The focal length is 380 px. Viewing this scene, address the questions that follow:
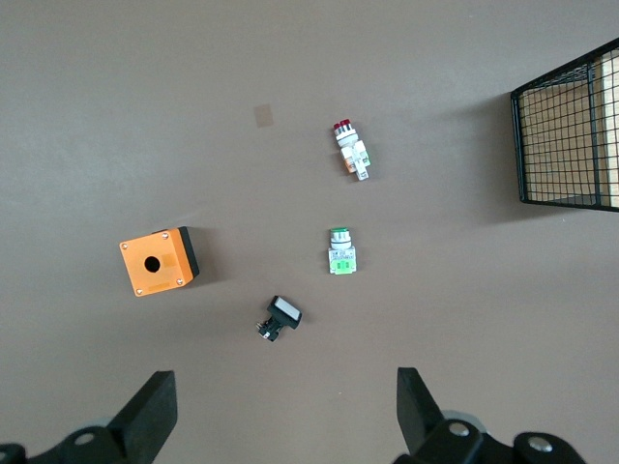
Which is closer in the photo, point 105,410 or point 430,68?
point 430,68

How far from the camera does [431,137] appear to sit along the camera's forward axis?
0.525m

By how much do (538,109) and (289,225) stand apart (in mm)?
364

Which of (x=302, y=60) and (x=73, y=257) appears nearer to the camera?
(x=302, y=60)

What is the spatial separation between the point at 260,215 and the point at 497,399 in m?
0.464

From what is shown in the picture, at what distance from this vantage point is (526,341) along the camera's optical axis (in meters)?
0.565

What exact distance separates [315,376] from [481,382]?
25.6cm

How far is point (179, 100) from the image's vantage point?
1.718 feet

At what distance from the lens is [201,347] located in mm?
578

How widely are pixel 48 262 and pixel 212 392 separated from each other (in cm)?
31.9

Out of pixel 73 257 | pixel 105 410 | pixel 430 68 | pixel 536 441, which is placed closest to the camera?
pixel 536 441

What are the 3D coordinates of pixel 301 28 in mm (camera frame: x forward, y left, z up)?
(506, 15, 282)

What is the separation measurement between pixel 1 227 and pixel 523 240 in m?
0.773

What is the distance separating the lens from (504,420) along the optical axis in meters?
0.585

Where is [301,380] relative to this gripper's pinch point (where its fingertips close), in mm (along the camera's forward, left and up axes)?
(419, 7, -163)

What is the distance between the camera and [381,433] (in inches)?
23.38

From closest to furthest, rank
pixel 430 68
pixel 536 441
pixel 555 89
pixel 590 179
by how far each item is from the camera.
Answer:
pixel 536 441
pixel 590 179
pixel 555 89
pixel 430 68

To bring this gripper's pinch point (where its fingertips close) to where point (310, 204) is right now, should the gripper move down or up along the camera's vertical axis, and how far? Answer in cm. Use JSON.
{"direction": "up", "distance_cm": 10.8}

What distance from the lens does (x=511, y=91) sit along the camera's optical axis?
51.3cm

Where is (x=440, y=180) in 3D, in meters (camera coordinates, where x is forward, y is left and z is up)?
(0.534, -0.182, 0.080)

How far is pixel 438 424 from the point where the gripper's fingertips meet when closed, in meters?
0.072

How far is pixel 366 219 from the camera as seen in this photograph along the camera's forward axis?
1.784 feet

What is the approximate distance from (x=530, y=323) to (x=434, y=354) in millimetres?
150

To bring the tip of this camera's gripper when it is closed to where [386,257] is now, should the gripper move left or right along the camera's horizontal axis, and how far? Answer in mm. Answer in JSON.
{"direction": "right", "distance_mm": 119}

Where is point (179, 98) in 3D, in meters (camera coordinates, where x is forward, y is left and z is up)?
(0.523, 0.187, 0.194)

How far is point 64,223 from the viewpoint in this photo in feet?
1.814

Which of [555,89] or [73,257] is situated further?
[73,257]
